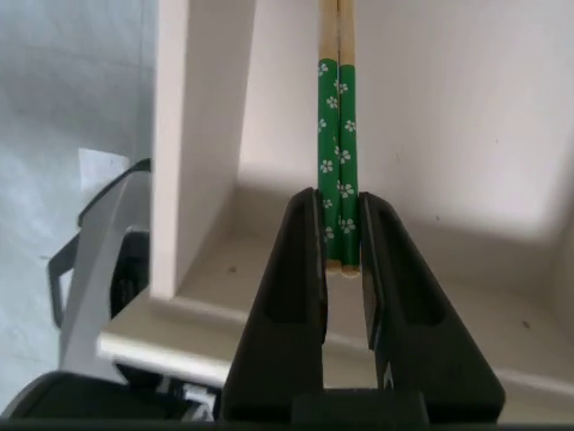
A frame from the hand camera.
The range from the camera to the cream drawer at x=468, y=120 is 34.2 cm.
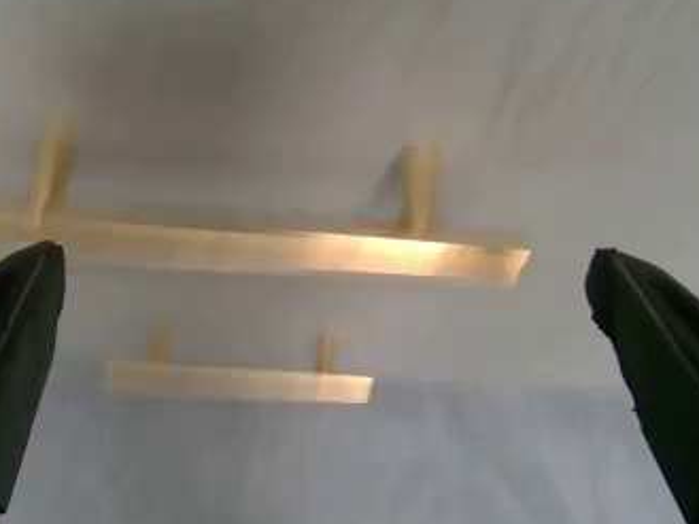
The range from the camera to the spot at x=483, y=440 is 58.1 cm.
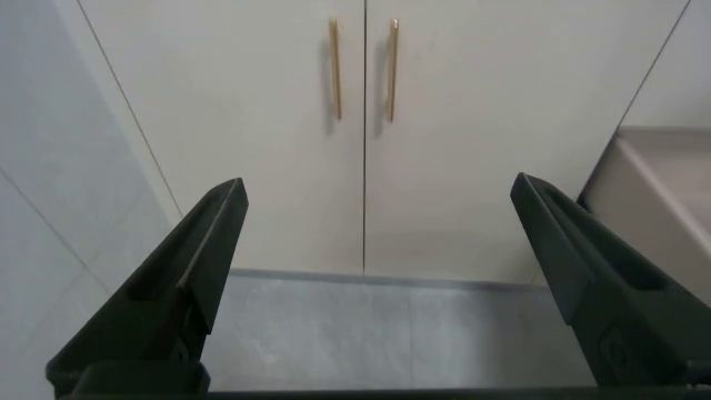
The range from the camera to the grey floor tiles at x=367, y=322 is 91.5 cm.
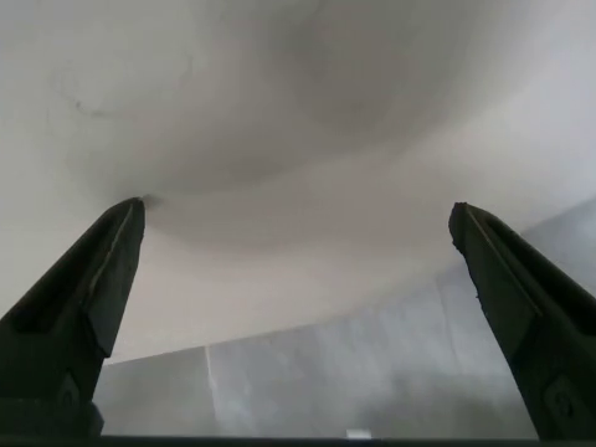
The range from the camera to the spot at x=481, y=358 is 62.8 cm.
